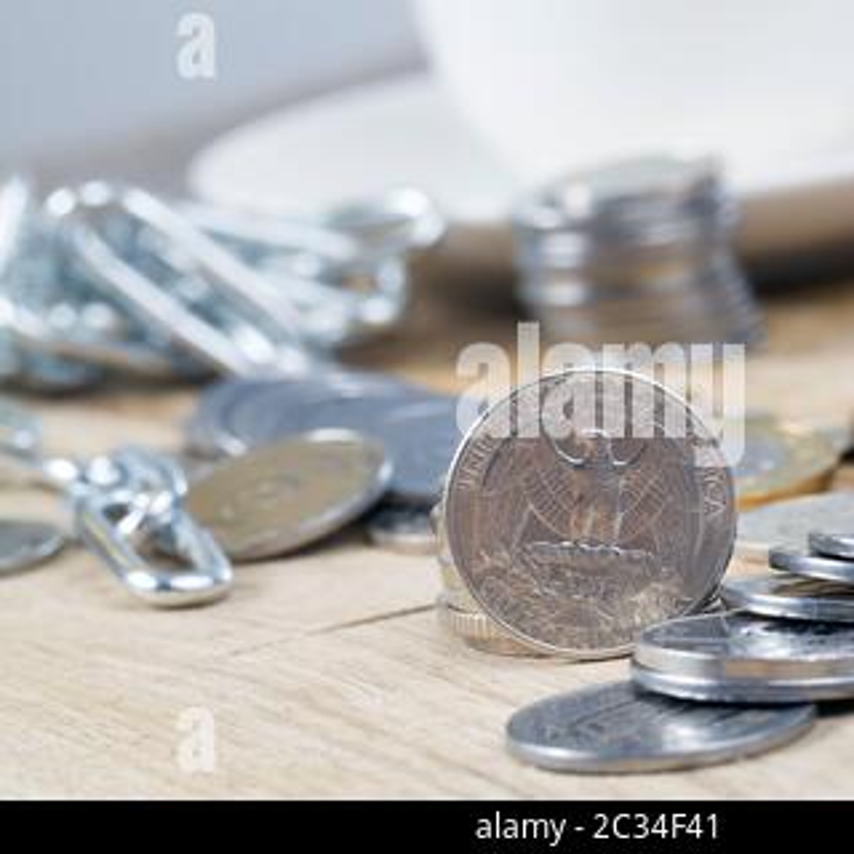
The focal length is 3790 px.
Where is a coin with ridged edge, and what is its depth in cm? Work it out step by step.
Position in the image: (644, 732)
Opposite edges: (508, 735), (812, 724)
Size in the image = √((812 - 508)² + (735 - 724)²) = 304 px
Actual size ≈ 2.5 cm
Distance = focal length · actual size / size in the image = 3790 · 2.5 / 304 = 31.2 cm
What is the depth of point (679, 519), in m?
0.334
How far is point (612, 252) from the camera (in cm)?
44.9
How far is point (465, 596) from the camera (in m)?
0.337
